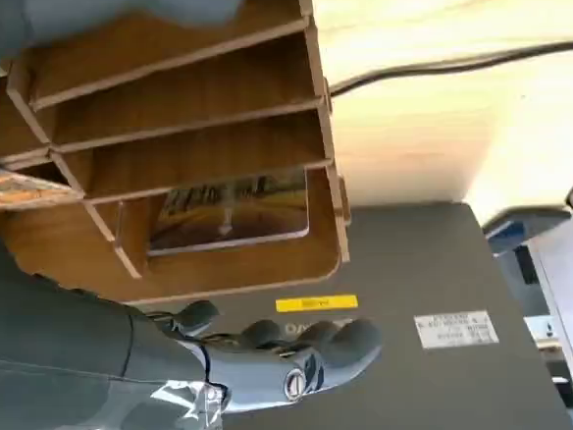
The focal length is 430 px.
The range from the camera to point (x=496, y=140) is 372 millimetres.
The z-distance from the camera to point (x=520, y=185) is 454 millimetres.
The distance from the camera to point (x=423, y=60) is 272 millimetres.
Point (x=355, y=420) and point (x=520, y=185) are 298 millimetres apart.
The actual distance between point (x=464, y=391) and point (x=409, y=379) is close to 42 millimetres.
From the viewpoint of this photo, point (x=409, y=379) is 343 millimetres away.
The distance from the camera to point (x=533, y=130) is 360 millimetres.
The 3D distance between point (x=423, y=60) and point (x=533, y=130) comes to 149 millimetres.
